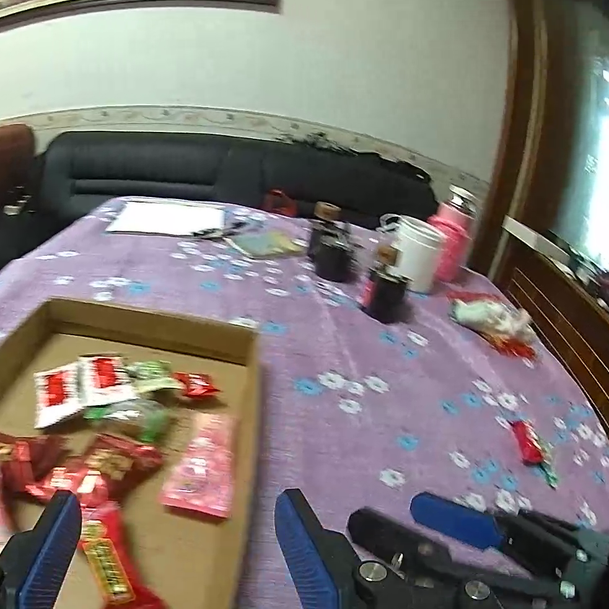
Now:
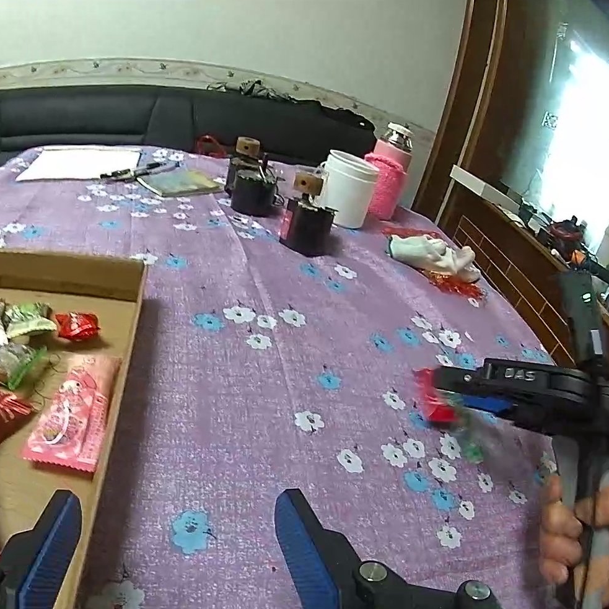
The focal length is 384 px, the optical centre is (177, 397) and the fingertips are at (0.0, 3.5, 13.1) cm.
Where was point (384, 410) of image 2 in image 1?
[452, 468]
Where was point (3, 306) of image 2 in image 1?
[123, 361]
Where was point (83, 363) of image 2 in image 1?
[212, 422]
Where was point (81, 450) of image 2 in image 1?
[215, 499]
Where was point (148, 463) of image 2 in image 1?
[265, 512]
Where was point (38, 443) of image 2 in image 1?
[175, 491]
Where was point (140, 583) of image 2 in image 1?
out of view
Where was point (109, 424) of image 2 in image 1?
[240, 478]
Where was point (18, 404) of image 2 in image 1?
[151, 454]
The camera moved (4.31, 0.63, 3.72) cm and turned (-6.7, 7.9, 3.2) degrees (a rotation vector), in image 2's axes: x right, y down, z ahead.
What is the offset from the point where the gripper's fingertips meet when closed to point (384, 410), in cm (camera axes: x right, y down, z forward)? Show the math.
Match in image 1: (452, 468)
Lens distortion: too large to triangulate
Depth by eye ≈ 25.7 cm
Right of the camera ≈ 15.6 cm
Down from the camera ≈ 1.0 cm
From the fingertips = (right, down, depth) − fingertips = (15.6, 1.0, 25.7) − (0.0, 3.5, 13.1) = (15.6, -2.5, 12.6) cm
Would closing now pinch that exact spot? no
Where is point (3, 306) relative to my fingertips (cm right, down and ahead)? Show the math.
Match in image 1: (123, 361)
Lens distortion: too large to triangulate
Depth by eye ≈ 26.8 cm
Right of the camera ≈ -13.4 cm
Down from the camera ≈ -6.9 cm
From the fingertips = (right, down, depth) − fingertips = (-13.4, -6.9, 26.8) − (0.0, 3.5, 13.1) = (-13.4, -10.4, 13.7) cm
Would closing now pinch that exact spot? no
